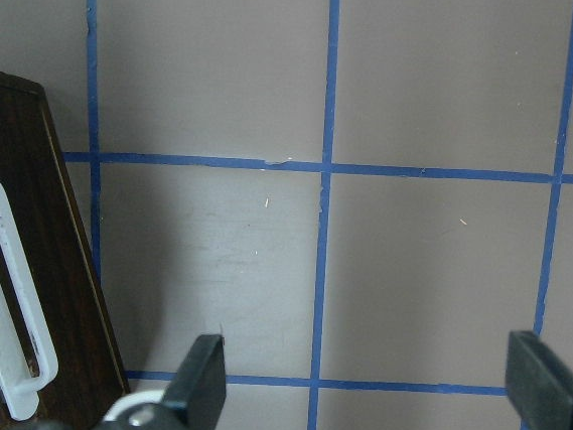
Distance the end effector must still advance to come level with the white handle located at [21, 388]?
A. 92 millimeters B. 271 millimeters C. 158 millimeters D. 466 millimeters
C.
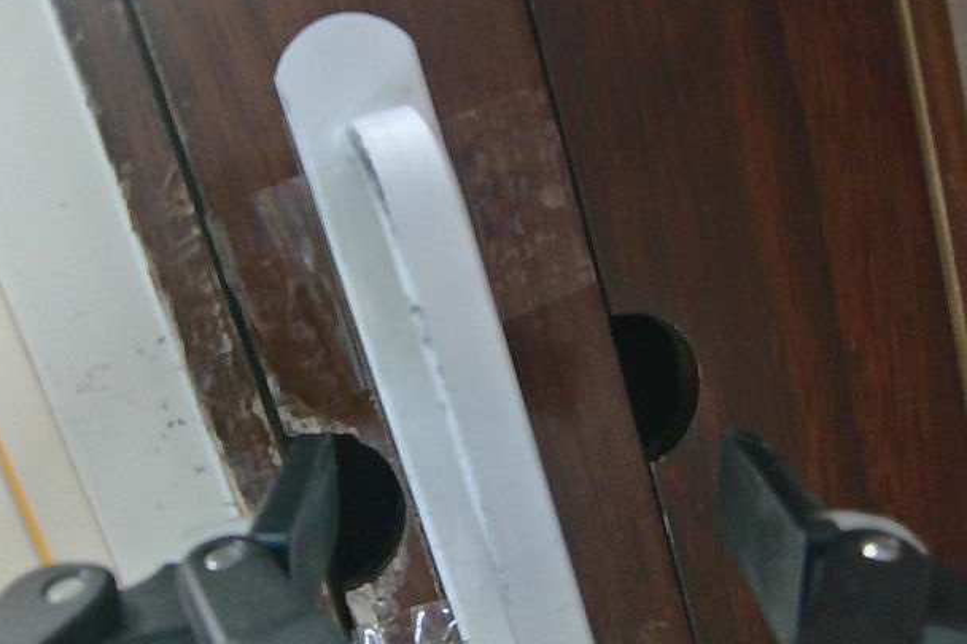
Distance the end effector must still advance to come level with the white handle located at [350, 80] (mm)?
8 millimeters
